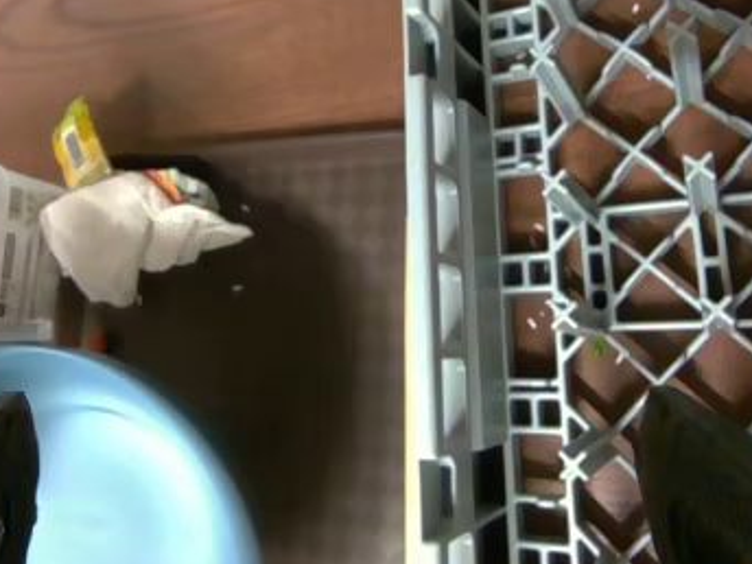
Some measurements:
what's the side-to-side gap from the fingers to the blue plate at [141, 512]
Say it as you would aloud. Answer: left ten centimetres
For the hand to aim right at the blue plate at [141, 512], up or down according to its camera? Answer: down
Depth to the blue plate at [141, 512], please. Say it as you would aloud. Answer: thirty-three centimetres
